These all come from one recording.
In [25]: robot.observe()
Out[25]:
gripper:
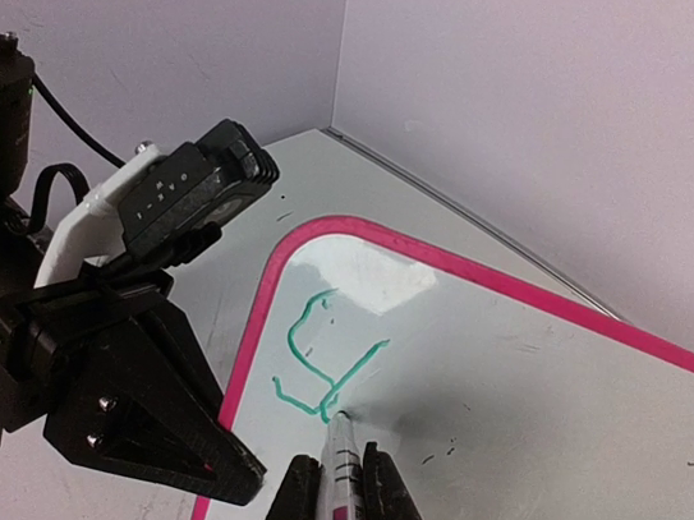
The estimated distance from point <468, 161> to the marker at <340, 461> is 22.5 in.
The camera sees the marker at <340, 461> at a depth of 3.4 in.
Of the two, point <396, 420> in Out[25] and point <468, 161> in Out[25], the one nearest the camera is point <396, 420> in Out[25].
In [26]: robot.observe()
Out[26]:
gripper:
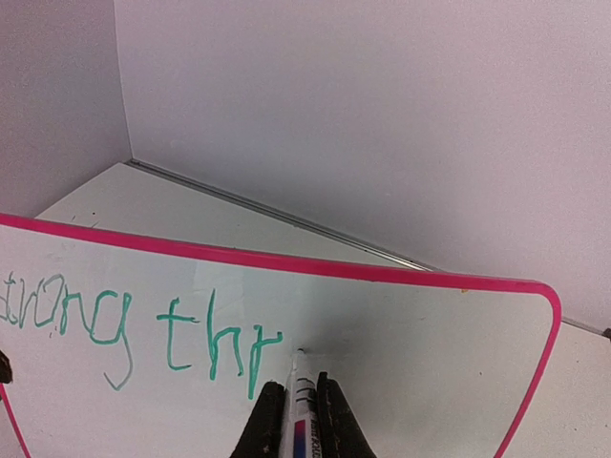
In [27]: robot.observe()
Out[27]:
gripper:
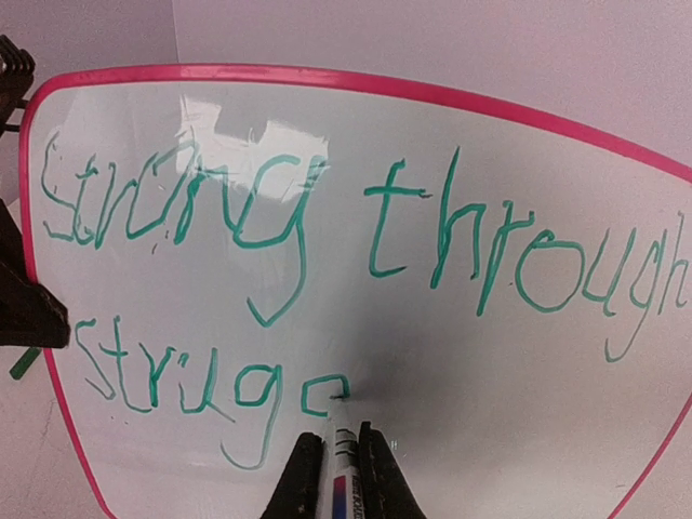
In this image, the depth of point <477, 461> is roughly 5.8 in.
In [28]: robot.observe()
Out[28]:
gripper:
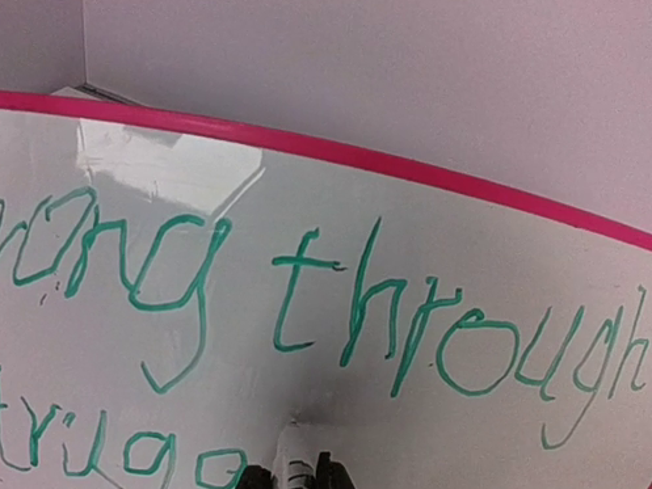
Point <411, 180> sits 5.0 in from the camera.
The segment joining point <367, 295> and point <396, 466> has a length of 2.6 in.
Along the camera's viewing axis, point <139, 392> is 5.3 in out.
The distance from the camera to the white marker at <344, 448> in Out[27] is 3.3 in.
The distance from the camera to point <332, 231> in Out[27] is 4.7 in.
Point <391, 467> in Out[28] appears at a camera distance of 5.8 in.
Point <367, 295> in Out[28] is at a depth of 5.3 in.
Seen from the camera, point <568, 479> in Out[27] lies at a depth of 6.0 in.
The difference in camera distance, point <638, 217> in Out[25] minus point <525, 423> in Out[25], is 12.4 in.
